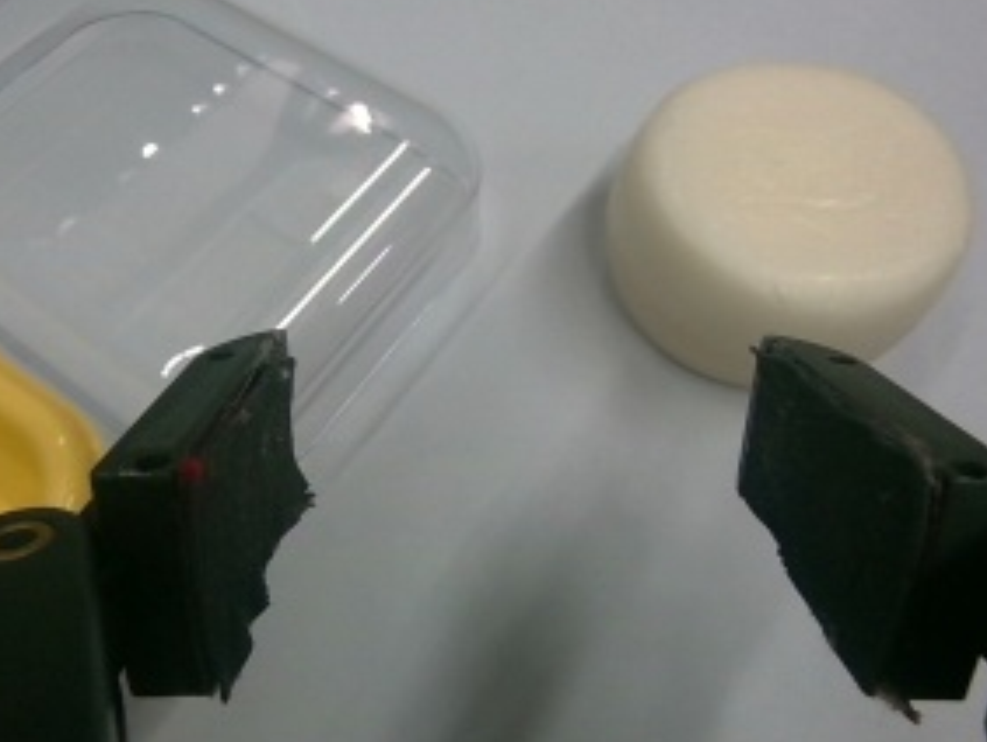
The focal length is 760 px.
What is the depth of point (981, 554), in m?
0.068
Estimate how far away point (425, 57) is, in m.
0.203
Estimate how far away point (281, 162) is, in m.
0.188
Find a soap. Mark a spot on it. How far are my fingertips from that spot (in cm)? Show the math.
Where the fingertips would meet: pixel (516, 414), depth: about 11.4 cm
Soap: pixel (792, 222), depth: about 13.5 cm
Ahead = object depth - fingertip depth = 13.5 - 11.4 = 2.1 cm
Right of the fingertips: about 5.1 cm
Down from the fingertips: about -3.3 cm
Straight-line distance = sqrt(ahead^2 + right^2 + down^2) = sqrt(2.1^2 + 5.1^2 + (-3.3)^2) = 6.4 cm
